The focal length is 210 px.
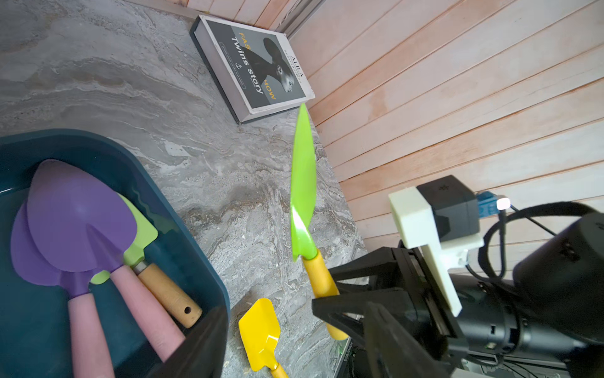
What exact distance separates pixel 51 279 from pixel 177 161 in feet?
0.565

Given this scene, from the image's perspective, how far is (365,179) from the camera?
0.656 metres

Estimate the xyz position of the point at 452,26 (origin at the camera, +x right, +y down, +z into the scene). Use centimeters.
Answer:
(33.4, -33.5, 45.2)

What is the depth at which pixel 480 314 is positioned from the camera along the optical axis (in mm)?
167

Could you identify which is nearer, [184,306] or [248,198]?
[184,306]

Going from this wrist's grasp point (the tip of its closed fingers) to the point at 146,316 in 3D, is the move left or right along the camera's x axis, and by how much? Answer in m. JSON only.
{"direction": "left", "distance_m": 0.149}

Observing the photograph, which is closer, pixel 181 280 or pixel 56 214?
pixel 56 214

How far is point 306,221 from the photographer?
0.158m

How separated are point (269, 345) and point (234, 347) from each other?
0.059 m

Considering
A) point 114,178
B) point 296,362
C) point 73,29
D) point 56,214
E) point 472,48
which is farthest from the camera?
point 472,48

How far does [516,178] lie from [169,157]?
70.2 cm

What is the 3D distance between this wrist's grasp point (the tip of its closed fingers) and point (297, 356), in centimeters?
35.6

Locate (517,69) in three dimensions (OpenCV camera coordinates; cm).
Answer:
(44.5, -23.4, 42.5)

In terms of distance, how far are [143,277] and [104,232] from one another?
0.194 feet

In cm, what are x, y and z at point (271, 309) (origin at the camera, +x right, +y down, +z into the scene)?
(-4.0, 17.0, 33.2)

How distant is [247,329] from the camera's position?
30.5 cm

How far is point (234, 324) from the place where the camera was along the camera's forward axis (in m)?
0.311

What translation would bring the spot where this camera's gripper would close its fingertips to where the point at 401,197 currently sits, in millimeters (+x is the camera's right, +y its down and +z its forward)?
(76, -47, 57)

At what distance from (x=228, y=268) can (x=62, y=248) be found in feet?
0.594

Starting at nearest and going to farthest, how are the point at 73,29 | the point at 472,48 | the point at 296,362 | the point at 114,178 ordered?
1. the point at 114,178
2. the point at 73,29
3. the point at 296,362
4. the point at 472,48

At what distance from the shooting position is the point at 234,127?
401mm

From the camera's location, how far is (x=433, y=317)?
156 mm

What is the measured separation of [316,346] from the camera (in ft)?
1.353

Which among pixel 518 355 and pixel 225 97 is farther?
pixel 225 97

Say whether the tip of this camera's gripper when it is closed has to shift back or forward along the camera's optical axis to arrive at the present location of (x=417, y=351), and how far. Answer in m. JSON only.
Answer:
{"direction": "back", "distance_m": 0.030}

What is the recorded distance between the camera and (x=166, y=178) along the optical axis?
0.291m

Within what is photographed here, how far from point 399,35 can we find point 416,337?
23.12 inches
